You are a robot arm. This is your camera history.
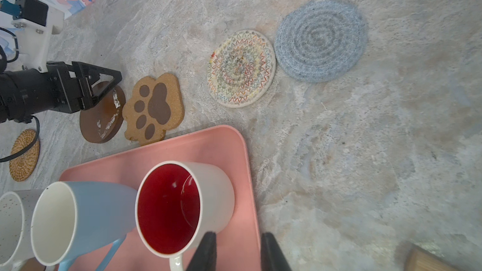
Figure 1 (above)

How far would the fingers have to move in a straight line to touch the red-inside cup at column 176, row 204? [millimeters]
213 mm
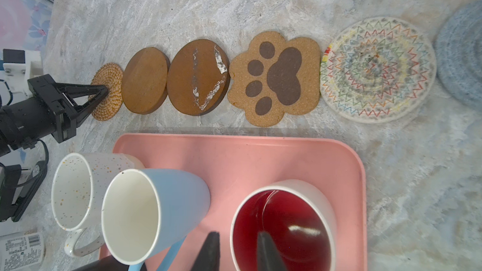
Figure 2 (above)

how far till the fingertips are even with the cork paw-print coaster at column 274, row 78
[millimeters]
215 mm
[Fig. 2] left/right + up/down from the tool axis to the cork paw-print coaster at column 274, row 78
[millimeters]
42 mm to the right and 9 mm up
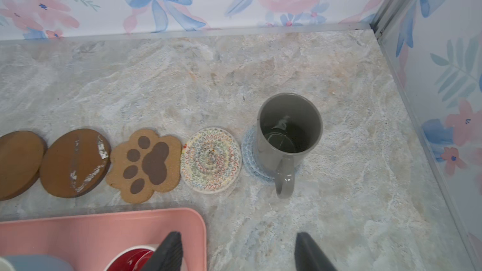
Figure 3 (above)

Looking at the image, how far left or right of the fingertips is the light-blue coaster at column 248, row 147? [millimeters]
11 mm to the right
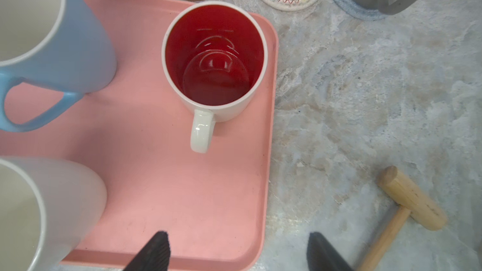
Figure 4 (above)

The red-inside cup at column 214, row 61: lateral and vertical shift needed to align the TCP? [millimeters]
31 mm to the left and 35 mm up
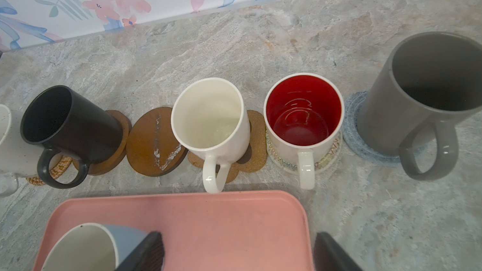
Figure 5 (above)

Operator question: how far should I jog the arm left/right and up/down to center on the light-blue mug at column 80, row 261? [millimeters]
170 mm to the left and 138 mm down
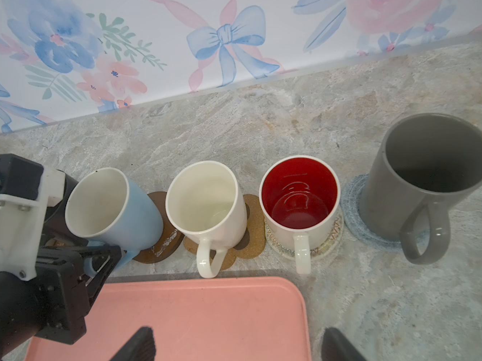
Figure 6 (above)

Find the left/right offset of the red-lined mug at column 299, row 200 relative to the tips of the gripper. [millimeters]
77 mm to the right
